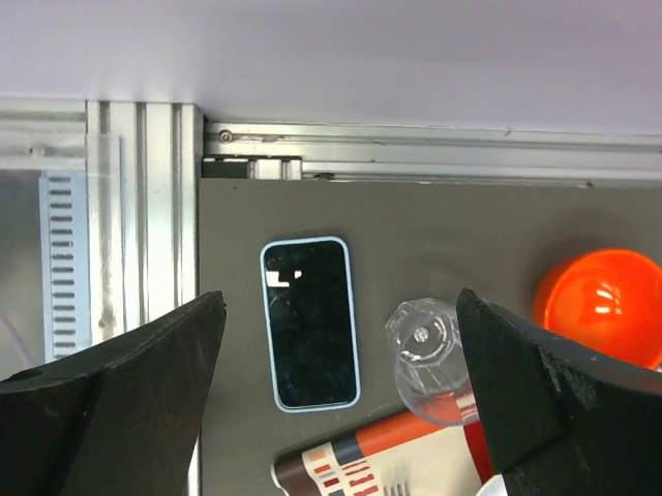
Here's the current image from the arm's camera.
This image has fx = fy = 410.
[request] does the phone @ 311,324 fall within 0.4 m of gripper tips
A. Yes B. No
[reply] A
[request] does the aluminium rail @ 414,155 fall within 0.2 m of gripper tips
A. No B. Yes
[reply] A
